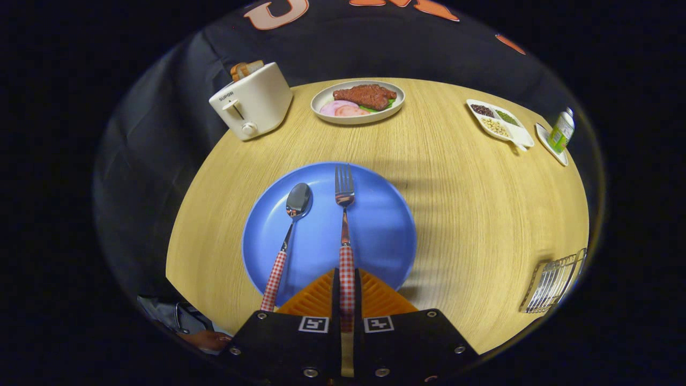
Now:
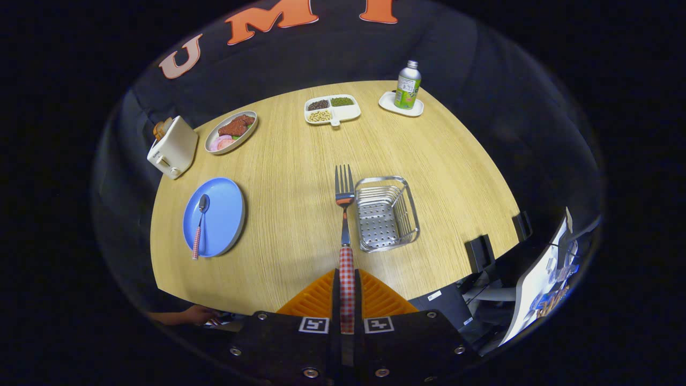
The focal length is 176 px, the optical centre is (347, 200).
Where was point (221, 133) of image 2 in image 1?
[338, 96]
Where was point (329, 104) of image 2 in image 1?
[496, 115]
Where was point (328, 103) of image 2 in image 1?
[494, 113]
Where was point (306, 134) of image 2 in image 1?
[485, 145]
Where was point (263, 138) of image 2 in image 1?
[418, 125]
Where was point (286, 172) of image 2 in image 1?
[475, 196]
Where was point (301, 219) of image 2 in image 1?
[487, 280]
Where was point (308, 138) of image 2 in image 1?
[490, 152]
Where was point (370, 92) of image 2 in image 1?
[522, 117]
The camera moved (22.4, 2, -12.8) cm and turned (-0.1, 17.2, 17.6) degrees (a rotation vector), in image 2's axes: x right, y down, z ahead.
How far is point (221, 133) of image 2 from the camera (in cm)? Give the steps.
Same point in image 1: (338, 96)
Lens distortion: too large to triangulate
Estimated depth ≈ 42.9 cm
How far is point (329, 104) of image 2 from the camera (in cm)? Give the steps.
Same point in image 1: (496, 115)
Lens distortion: too large to triangulate
Estimated depth ≈ 43.6 cm
